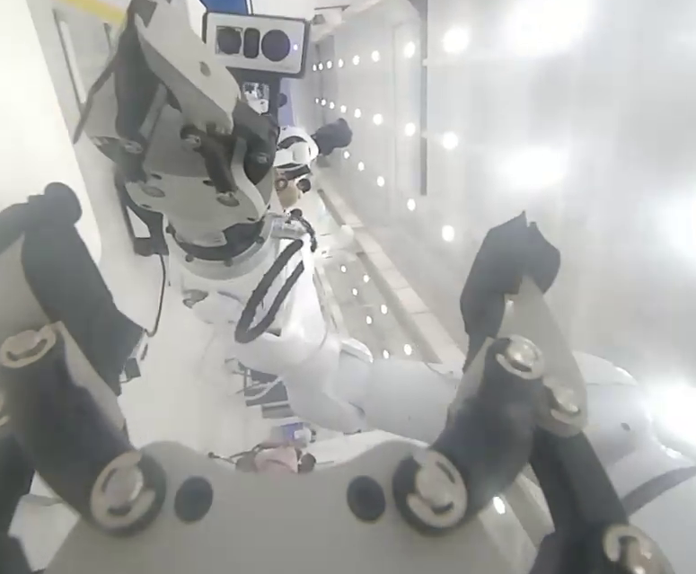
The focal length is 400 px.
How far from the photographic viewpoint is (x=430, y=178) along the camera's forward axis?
5857mm

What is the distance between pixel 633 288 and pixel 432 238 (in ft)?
7.999

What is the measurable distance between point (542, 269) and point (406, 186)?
6.423m

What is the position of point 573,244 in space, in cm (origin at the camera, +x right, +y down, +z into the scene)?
(225.0, -50.6, 447.8)

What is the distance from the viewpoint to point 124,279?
2.235 m

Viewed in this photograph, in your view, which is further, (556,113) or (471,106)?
(471,106)

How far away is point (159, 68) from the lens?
11.5 centimetres

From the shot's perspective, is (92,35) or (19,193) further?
(92,35)

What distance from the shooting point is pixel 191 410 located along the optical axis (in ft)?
10.901

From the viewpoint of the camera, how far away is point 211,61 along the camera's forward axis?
0.423 ft

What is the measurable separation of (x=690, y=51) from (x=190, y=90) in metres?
4.755

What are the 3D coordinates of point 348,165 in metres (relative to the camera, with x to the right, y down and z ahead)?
(-0.037, -2.220, 6.953)

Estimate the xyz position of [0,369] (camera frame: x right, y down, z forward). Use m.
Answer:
(-0.061, 0.014, 0.066)

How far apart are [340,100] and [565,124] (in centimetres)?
370.7

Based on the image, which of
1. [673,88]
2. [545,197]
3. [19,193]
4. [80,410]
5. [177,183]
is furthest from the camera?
[545,197]

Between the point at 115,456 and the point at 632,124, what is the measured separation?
4834 mm

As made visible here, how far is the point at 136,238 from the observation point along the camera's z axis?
233.2cm

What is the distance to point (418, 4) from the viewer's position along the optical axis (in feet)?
17.615

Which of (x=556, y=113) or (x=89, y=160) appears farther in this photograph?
(x=556, y=113)

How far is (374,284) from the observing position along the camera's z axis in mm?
6599

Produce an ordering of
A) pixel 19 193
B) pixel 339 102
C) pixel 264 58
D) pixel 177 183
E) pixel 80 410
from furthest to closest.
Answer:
1. pixel 339 102
2. pixel 19 193
3. pixel 264 58
4. pixel 177 183
5. pixel 80 410

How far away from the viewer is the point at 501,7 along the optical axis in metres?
4.508

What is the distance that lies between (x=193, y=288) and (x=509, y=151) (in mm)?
5200
